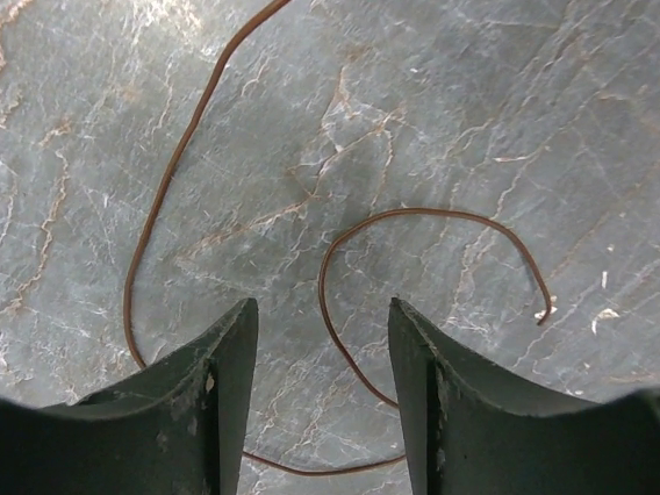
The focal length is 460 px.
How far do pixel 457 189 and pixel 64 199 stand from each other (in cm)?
12.1

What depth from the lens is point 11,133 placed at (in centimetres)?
12.7

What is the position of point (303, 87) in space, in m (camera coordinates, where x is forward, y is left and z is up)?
(0.126, 0.007, 0.044)

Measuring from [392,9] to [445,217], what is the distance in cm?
6.4

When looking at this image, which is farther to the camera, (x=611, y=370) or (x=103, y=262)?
(x=611, y=370)

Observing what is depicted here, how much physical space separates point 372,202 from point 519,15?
0.065m

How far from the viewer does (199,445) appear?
79 millimetres

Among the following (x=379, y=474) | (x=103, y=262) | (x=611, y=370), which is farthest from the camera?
(x=379, y=474)

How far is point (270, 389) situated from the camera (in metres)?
0.181

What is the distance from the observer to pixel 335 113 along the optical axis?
13.0 centimetres

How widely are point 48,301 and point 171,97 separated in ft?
0.281

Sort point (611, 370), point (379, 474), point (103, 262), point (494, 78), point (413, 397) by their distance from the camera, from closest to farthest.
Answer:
point (413, 397)
point (494, 78)
point (103, 262)
point (611, 370)
point (379, 474)

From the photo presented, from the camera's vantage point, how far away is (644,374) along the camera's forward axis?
0.628 feet

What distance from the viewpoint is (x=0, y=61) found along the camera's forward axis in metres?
0.118

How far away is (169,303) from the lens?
0.158m

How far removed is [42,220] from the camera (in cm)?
14.0

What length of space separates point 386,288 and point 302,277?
0.098 feet

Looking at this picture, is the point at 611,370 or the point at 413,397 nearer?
the point at 413,397

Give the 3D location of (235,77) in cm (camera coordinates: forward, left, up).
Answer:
(12.4, 2.6, 4.6)

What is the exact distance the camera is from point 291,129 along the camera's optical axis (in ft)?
0.432

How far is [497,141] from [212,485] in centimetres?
11.9

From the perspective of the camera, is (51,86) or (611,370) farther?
(611,370)

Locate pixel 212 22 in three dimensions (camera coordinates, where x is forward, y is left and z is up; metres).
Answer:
(0.117, 0.030, 0.058)
